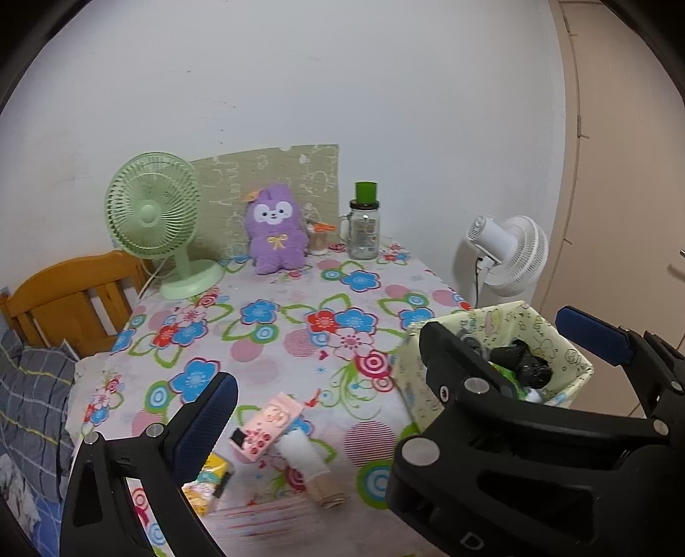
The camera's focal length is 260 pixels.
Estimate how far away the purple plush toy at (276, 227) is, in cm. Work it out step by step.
Physical size ≈ 12.8 cm
Edges: (247, 234), (300, 223)
Apparent size = √((300 − 247)² + (234 − 223)²) = 54 px
Depth = focal length × physical size / apparent size = 260 × 12.8 / 54 = 61.6 cm
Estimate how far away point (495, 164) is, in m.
0.752
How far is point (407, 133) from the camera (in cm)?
63.5
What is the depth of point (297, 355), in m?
0.374
